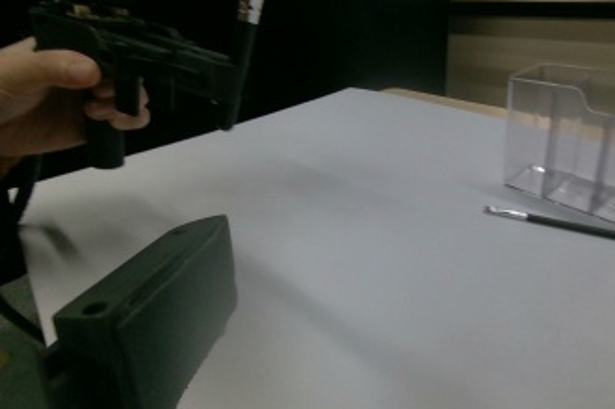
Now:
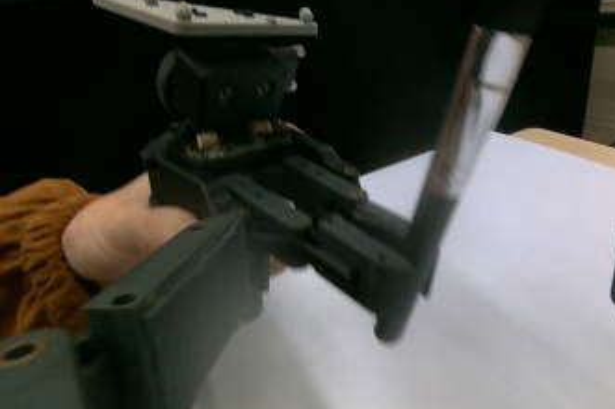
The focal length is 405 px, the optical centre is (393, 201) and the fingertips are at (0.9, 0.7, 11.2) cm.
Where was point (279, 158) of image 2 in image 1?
[137, 32]
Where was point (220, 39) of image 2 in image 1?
out of view
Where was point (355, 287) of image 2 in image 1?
[202, 84]
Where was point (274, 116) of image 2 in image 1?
[129, 7]
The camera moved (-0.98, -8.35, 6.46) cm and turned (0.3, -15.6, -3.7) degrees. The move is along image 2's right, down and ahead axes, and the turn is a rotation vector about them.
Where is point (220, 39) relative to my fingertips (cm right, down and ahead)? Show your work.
Same point in image 1: out of view, so can't triangulate
Estimated depth ~ 17.2 cm
Right of the camera = (x - centre x) * depth / focal length = (220 - 393) * 17.2 / 405 = -7.3 cm
Down from the camera = (y - centre y) * depth / focal length = (39 - 201) * 17.2 / 405 = -6.9 cm
From the fingertips = (right, down, depth) - fingertips = (-7.3, -6.9, 17.2) - (0.9, 0.7, 11.2) = (-8.2, -7.6, 6.0) cm
Is that point where the fingertips would close? no
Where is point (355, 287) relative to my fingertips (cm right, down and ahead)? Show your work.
Same point in image 1: (202, 84)
Lens distortion: small
Without the rotation = (202, 84) rotated by (-0.3, 15.6, 3.7) degrees = (331, 88)
Parallax in y = 88 - 287 = -199 px
Pixels from centre = 88 - 201 = -113 px
Depth = (focal length * move down - pixels from centre * move ahead) / parallax = (405 * (-8.35) - (-113) * 6.46) / (-199) = (-3381.75 - (-729.98)) / (-199) = -2651.77 / (-199) = 13.3 cm
Right of the camera = (x - centre x) * depth / focal length = (355 - 393) * 13.3 / 405 = -1.2 cm
Down from the camera = (y - centre y) * depth / focal length = (287 - 201) * 13.3 / 405 = 2.8 cm
From the fingertips = (right, down, depth) - fingertips = (-1.2, 2.8, 13.3) - (0.9, 0.7, 11.2) = (-2.1, 2.1, 2.1) cm
Is that point where the fingertips would close? no
